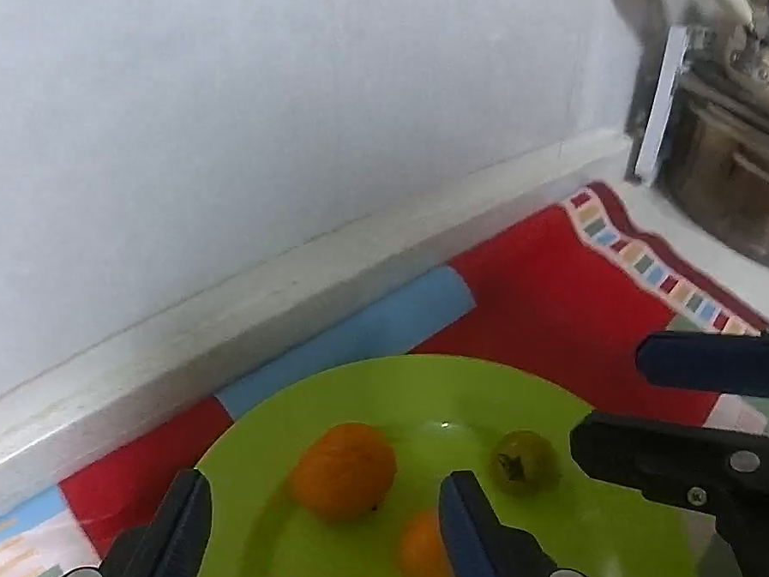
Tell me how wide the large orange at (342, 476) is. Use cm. Maybe 4.1 centimetres.
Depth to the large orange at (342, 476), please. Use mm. I'd say 197 millimetres.
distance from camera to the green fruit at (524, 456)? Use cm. Roughly 20.4 centimetres from the viewpoint.
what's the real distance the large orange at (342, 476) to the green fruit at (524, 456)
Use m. Straight line: 0.076 metres.
